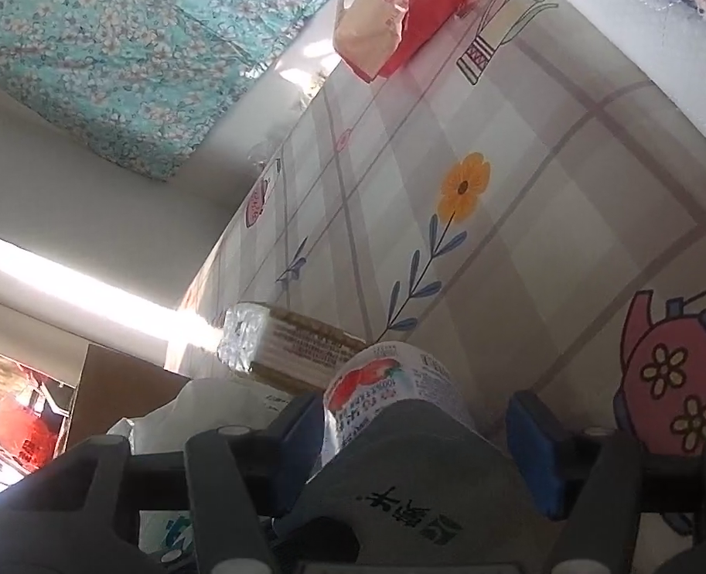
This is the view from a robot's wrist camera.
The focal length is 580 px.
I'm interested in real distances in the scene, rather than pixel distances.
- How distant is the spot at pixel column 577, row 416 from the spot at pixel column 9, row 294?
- about 1.899 m
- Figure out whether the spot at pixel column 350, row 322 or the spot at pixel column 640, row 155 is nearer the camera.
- the spot at pixel column 640, row 155
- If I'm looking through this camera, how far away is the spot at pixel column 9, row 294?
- about 1.641 m
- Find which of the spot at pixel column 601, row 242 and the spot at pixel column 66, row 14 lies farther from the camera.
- the spot at pixel column 66, row 14
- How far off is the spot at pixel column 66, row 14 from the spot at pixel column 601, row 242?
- about 1.960 m
